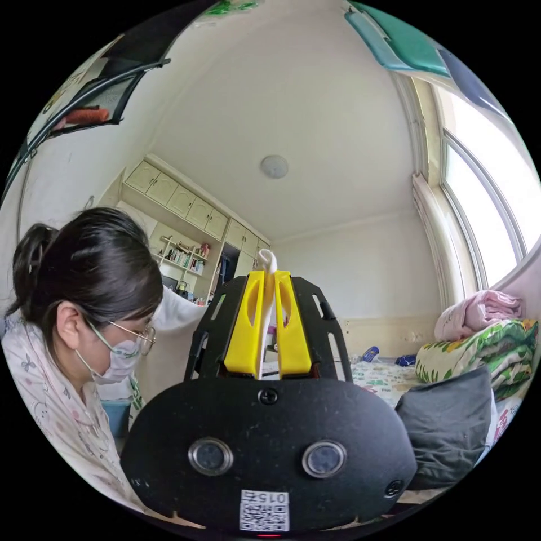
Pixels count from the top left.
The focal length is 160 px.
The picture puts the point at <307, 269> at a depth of 4.79 metres.
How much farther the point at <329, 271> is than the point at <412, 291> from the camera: 1.56 metres.
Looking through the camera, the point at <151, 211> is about 3.47 metres away.
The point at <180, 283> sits 4.06 metres from the camera.
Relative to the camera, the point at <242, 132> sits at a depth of 2.45 metres.
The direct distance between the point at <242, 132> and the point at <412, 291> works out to 5.00 metres.
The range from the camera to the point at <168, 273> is 3.94 metres.
